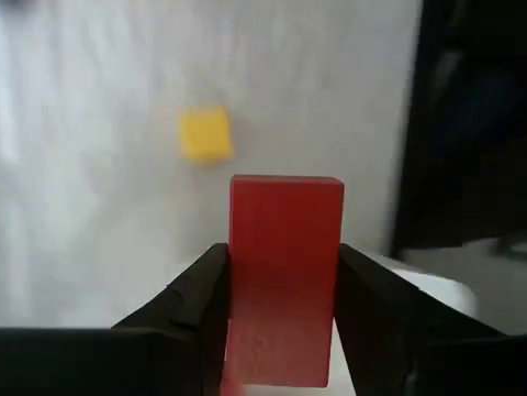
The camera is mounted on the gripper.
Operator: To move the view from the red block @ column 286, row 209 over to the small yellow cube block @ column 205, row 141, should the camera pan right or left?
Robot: left
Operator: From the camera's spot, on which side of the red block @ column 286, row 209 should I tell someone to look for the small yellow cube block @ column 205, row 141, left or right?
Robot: left
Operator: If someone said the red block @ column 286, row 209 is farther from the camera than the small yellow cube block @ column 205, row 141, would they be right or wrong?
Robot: wrong
